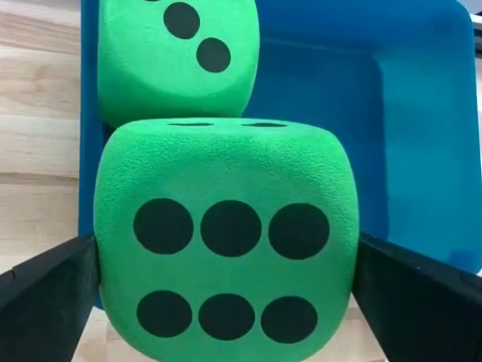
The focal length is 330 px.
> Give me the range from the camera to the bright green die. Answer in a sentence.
The bright green die appears at a camera distance of 9 centimetres.
